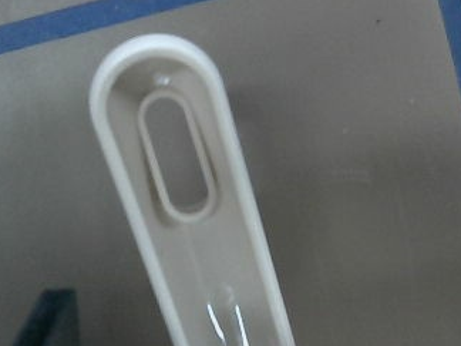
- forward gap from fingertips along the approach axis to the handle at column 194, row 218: 8.9 centimeters.
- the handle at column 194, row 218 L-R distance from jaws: Left: 2.6 centimeters.
